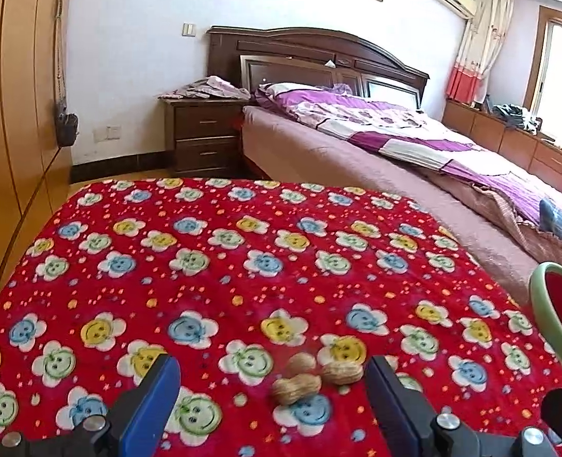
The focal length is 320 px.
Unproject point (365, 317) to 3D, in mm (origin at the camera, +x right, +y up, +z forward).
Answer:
(73, -75, 257)

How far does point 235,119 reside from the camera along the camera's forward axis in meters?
1.79

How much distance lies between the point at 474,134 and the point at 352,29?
1680mm

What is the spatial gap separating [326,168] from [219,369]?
105.5 cm

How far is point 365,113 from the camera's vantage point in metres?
1.86

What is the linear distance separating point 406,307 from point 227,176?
1.74 metres

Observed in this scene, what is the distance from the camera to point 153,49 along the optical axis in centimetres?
163.3

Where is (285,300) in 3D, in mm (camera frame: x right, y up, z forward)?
(4, -61, 267)

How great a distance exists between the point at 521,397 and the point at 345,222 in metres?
0.30

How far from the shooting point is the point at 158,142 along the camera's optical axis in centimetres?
194.2

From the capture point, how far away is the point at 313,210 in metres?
0.43

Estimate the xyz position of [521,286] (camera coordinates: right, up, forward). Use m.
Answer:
(0.556, -0.110, 0.570)

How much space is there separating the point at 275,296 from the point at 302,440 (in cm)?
13.3

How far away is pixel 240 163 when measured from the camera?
1.92 meters

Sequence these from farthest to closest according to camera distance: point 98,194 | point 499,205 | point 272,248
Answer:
point 499,205 > point 98,194 > point 272,248

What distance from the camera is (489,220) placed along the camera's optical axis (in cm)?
79.4

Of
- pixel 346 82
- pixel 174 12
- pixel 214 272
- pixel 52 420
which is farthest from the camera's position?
pixel 346 82

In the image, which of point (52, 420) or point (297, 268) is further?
point (297, 268)

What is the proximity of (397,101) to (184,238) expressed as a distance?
9.216 feet

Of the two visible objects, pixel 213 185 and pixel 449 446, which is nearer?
pixel 449 446

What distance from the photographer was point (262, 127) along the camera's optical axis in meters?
1.59

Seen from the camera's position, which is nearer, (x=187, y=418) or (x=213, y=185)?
(x=187, y=418)

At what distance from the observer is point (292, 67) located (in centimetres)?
201.2
